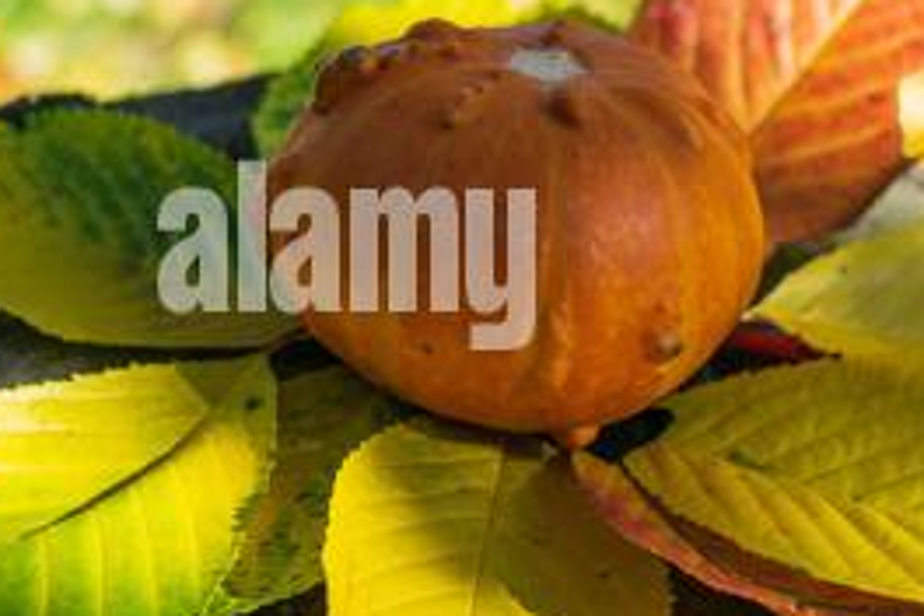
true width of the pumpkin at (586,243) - 8.7cm
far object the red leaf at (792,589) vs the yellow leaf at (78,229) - The yellow leaf
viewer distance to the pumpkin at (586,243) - 48.7cm
